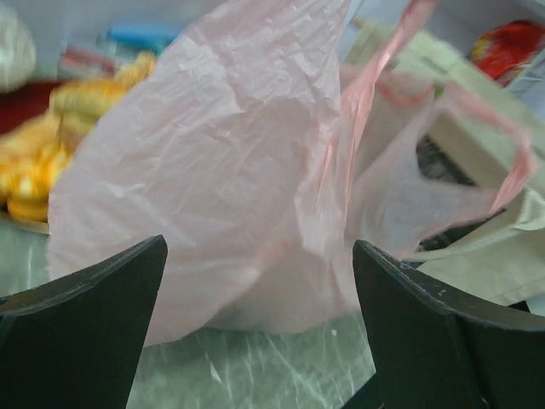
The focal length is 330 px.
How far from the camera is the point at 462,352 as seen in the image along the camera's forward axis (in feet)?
0.206

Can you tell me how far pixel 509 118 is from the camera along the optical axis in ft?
1.418

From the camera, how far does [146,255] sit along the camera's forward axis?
0.126 meters

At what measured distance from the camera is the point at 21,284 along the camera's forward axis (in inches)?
13.73

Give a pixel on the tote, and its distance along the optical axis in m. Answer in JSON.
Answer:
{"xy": [494, 264], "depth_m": 0.404}

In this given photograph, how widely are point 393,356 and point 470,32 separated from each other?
675 millimetres

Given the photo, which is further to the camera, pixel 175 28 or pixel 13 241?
pixel 175 28

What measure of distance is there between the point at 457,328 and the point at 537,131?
0.490 meters

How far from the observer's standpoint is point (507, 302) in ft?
1.340

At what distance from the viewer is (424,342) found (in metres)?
0.079

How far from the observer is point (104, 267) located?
10.4 cm

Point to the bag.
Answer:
(213,153)

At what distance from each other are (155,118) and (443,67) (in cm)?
42.3

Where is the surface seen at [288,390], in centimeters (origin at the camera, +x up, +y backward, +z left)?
(-21.6, -38.9, -2.0)

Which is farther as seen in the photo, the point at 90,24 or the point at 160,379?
the point at 90,24

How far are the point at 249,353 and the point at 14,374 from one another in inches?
14.36

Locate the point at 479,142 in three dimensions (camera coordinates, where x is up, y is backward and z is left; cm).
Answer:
(6.5, -33.6, -21.1)

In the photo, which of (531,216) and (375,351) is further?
(531,216)

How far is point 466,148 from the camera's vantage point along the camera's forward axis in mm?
355
